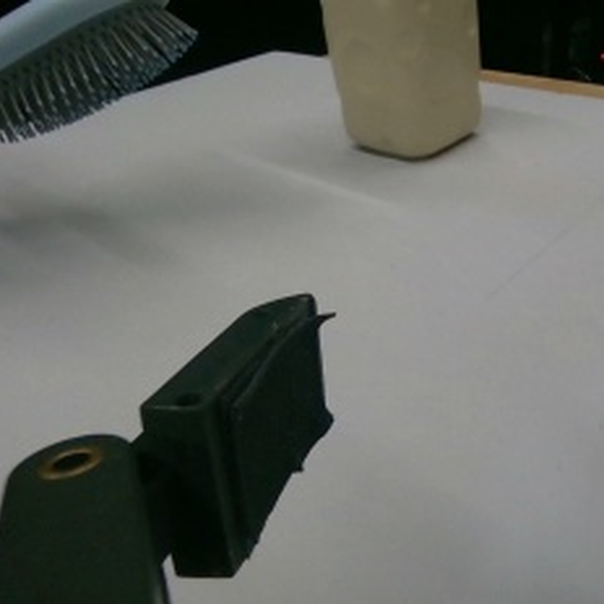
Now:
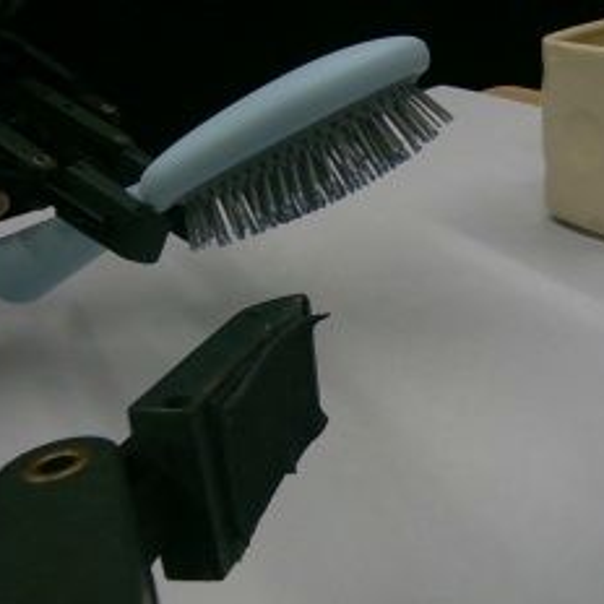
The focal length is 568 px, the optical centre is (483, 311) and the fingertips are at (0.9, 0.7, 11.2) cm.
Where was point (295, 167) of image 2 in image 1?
[67, 69]
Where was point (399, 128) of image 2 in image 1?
[150, 37]
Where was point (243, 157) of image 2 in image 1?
[19, 54]
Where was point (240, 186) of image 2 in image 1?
[21, 85]
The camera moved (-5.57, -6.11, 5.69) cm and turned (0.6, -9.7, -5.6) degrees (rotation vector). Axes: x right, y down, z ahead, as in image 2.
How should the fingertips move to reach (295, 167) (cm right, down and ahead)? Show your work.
In image 1: (67, 69)
Lens distortion: small
Corrected for the turn = (67, 69) rotated by (-0.6, 9.7, 5.6) degrees = (223, 68)
Disparity in y = 68 − 167 = -99 px
Pixels from centre = 68 − 311 = -243 px
Depth = (focal length × move down − pixels from centre × move ahead) ÷ disparity = (568 × (-6.11) − (-243) × 5.69) ÷ (-99) = (-3470.48 − (-1382.67)) ÷ (-99) = -2087.81 ÷ (-99) = 21.1 cm
Right of the camera = (x − centre x) × depth ÷ focal length = (295 − 483) × 21.1 ÷ 568 = -7.0 cm
Down from the camera = (y − centre y) × depth ÷ focal length = (167 − 311) × 21.1 ÷ 568 = -5.3 cm
From the fingertips = (right, down, depth) − fingertips = (-7.0, -5.3, 21.1) − (0.9, 0.7, 11.2) = (-7.9, -6.0, 9.9) cm
Is that point where the fingertips would close? no
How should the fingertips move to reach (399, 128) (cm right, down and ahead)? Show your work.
In image 1: (150, 37)
Lens distortion: small
Corrected for the turn = (150, 37) rotated by (-0.6, 9.7, 5.6) degrees = (295, 40)
Disparity in x = 295 − 399 = -104 px
Pixels from centre = 295 − 483 = -188 px
Depth = (focal length × move right − pixels from centre × move ahead) ÷ disparity = (568 × (-5.57) − (-188) × 5.69) ÷ (-104) = (-3163.76 − (-1069.72)) ÷ (-104) = -2094.04 ÷ (-104) = 20.1 cm
Right of the camera = (x − centre x) × depth ÷ focal length = (399 − 483) × 20.1 ÷ 568 = -3.0 cm
Down from the camera = (y − centre y) × depth ÷ focal length = (128 − 311) × 20.1 ÷ 568 = -6.5 cm
From the fingertips = (right, down, depth) − fingertips = (-3.0, -6.5, 20.1) − (0.9, 0.7, 11.2) = (-3.9, -7.2, 8.9) cm
Is that point where the fingertips would close? no
